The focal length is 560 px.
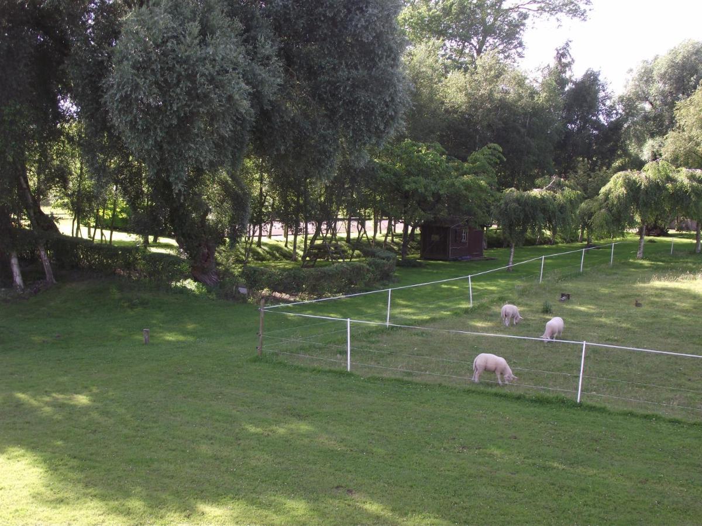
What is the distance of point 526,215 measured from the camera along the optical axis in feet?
103

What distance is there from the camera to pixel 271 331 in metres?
17.1

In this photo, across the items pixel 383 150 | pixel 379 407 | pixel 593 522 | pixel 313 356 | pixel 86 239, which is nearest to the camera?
pixel 593 522

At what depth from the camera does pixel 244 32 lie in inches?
737

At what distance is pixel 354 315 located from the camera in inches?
771

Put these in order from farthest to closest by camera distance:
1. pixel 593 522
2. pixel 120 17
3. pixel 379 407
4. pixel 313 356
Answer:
pixel 120 17
pixel 313 356
pixel 379 407
pixel 593 522

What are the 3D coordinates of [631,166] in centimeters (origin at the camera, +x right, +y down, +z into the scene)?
(2587, -887, 5153)

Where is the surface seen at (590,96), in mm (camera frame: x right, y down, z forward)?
(22424, -15634, 52312)

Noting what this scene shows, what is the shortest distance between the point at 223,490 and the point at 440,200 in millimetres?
28717

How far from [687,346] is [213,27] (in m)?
16.1

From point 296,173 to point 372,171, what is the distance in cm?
839

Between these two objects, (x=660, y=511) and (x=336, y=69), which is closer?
(x=660, y=511)

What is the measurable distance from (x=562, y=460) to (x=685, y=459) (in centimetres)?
182

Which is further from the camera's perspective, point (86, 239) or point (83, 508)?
point (86, 239)

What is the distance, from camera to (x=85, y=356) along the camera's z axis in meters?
14.9

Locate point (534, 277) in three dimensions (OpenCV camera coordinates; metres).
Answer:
(9.28, 0.72, 28.27)

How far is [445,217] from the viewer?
3556 centimetres

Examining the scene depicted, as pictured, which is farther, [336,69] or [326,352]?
[336,69]

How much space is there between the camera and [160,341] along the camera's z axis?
665 inches

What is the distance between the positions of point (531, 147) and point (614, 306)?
2625 centimetres

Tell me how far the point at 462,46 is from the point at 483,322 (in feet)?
149

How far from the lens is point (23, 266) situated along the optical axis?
24094 millimetres

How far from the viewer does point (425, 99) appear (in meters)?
37.2
